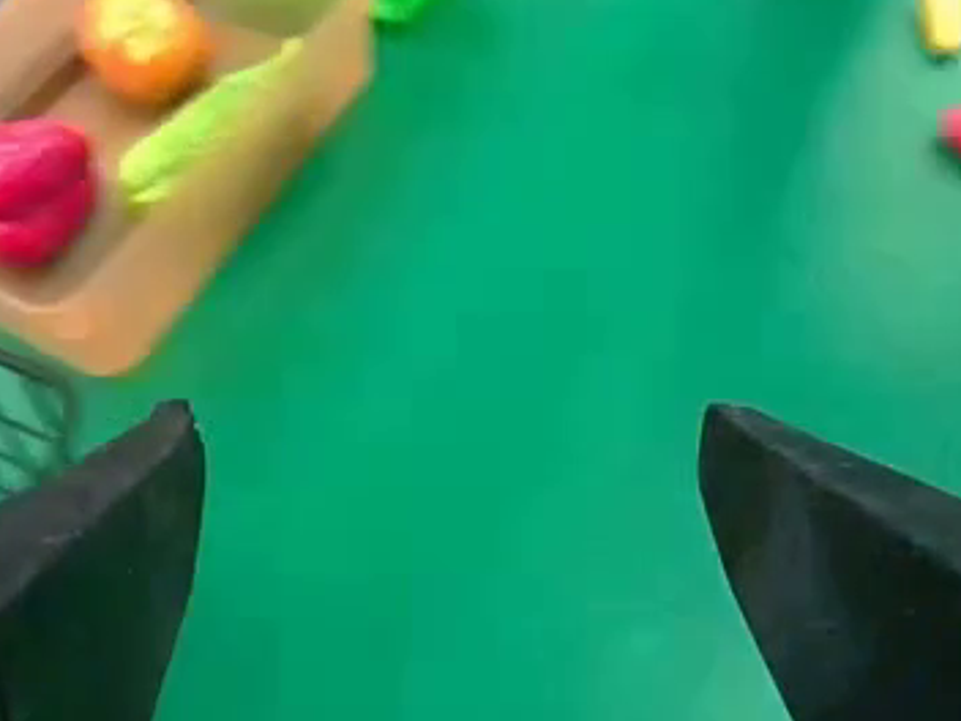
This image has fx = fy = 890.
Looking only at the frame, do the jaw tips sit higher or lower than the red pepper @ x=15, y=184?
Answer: lower
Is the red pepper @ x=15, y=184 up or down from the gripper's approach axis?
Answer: down
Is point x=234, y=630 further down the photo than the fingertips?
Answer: yes
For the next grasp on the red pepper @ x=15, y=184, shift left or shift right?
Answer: left
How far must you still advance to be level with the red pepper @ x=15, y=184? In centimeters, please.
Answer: 30.4 cm
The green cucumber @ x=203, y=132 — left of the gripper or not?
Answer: yes
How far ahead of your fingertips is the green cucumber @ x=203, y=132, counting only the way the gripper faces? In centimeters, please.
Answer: 33.0 cm
